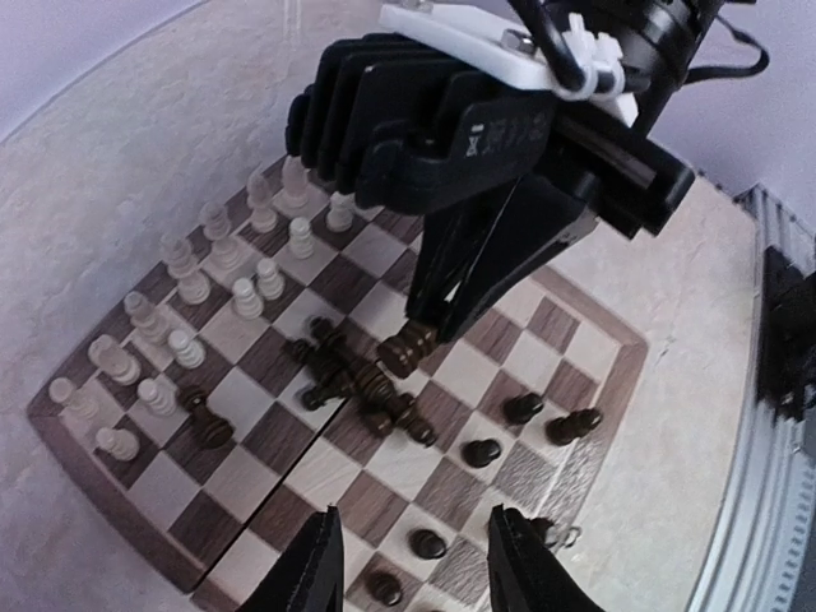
**Left or right: which way must the jaws travel to line up with the checked wooden chessboard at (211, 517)?**
left

**gripper-frame offset to the round-headed dark pawn at (426, 542)? Roughly is fine.**
right by 1 cm / down by 10 cm / forward by 6 cm

**Up or down, going by the wrist camera, to point the end effector at the checked wooden chessboard?**
down

**How much more must the gripper move forward for its fingers to be level with the checked wooden chessboard? Roughly is fine.**
6 cm

